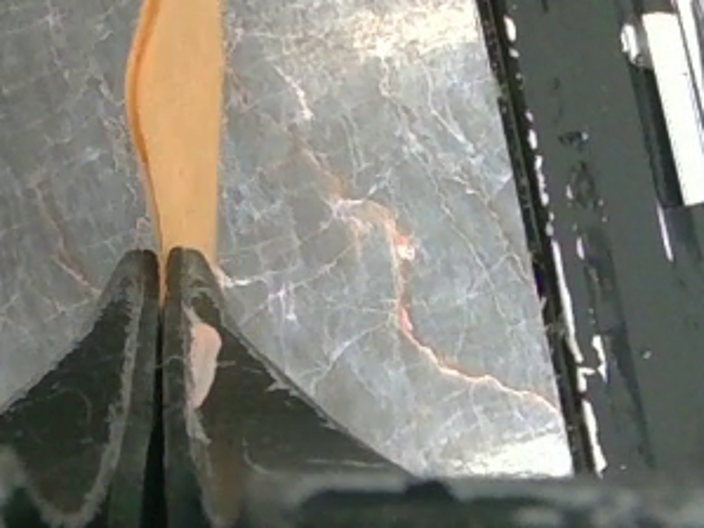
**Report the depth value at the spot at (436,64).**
about 379 millimetres

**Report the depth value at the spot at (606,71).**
about 382 millimetres

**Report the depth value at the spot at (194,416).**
about 87 millimetres

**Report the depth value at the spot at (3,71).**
about 369 millimetres

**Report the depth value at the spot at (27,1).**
about 370 millimetres

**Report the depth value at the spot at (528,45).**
about 381 millimetres

